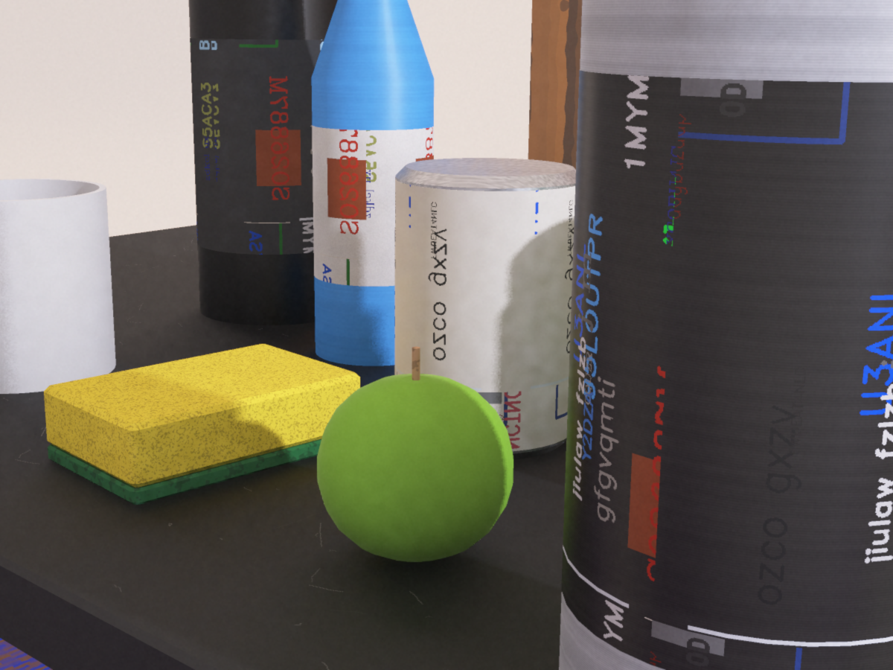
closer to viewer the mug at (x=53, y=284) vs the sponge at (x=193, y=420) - the sponge
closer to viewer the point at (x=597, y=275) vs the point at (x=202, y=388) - the point at (x=597, y=275)
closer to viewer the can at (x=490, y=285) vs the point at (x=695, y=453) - the point at (x=695, y=453)
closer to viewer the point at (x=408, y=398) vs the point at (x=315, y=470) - the point at (x=408, y=398)
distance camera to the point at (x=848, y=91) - 21.5 cm
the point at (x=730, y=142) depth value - 22.3 cm
